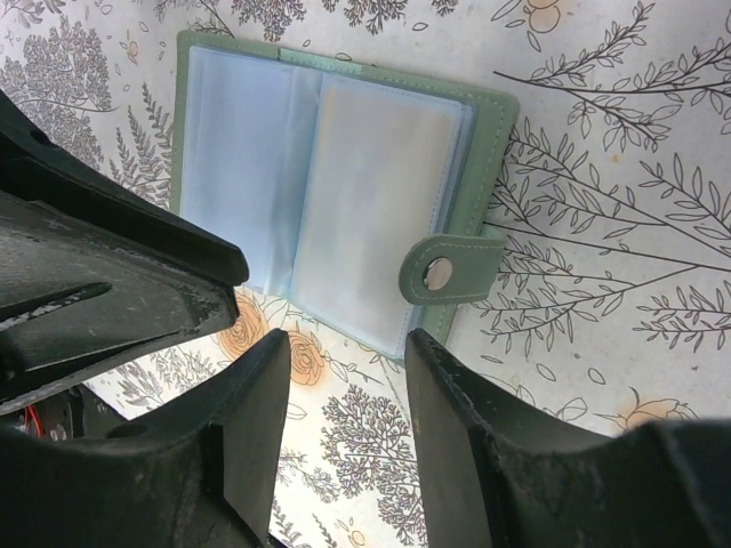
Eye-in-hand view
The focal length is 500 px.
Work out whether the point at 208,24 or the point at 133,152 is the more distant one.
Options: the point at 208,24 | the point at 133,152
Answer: the point at 133,152
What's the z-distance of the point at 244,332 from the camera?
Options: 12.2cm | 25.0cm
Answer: 25.0cm
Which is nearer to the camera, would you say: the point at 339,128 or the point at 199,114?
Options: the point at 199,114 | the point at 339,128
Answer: the point at 339,128
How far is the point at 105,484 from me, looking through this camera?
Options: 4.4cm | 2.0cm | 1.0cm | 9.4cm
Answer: 4.4cm
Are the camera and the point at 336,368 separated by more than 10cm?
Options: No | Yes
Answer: Yes
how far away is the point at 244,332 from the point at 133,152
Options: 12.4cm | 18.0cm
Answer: 12.4cm
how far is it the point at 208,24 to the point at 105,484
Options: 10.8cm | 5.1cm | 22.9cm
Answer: 22.9cm
